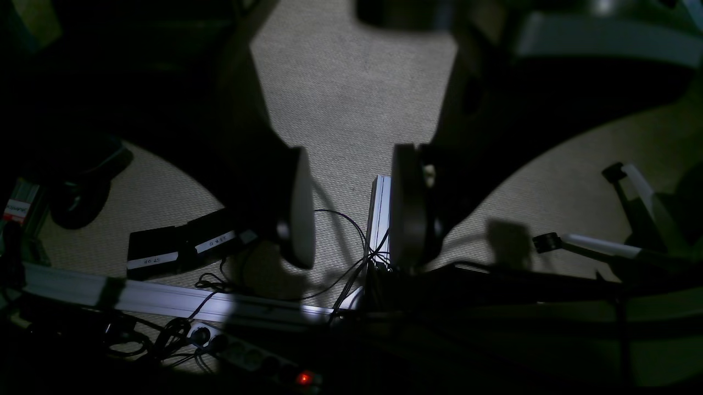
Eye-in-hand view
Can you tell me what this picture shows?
It's a dim view past a gripper's two dark, blurred fingers to a greyish floor with metal rails, tangled black cables and some dark equipment.
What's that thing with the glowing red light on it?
It looks like a power strip with a lit red switch.
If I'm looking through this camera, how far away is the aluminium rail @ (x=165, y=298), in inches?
about 14.7 inches
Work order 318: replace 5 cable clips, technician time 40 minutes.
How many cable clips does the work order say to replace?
5 cable clips
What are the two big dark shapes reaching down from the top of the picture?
The gripper's fingers
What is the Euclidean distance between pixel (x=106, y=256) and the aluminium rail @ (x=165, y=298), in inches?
about 5.0 inches
